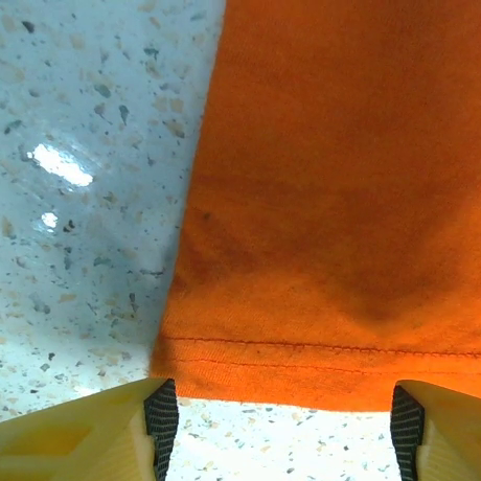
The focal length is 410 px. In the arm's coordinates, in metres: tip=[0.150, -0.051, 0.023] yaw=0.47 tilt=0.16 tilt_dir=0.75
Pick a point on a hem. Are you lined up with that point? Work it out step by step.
Hem: at (360, 361)
Where the gripper would land: (272, 356)
Gap right in the image ≈ 0.024 m
Gap up in the image ≈ -0.004 m
Image right, in the arm's axes = (cos(yaw), sin(yaw)) = (cos(0.47), sin(0.47)) = (0.892, 0.453)
Image up, in the arm's axes = (-sin(yaw), cos(yaw)) = (-0.453, 0.892)
Move = gap right × image right + gap up × image up = 0.024 × (0.892, 0.453) + (-0.004) × (-0.453, 0.892) = (0.023, 0.007) m
New position = tip + move = (0.150, -0.051) + (0.023, 0.007) = (0.173, -0.044) m
Distance to move = √(0.023² + 0.007²) = 0.024 m
Lined up (within 0.02 m)? 0.024 ≥ 0.02, so no
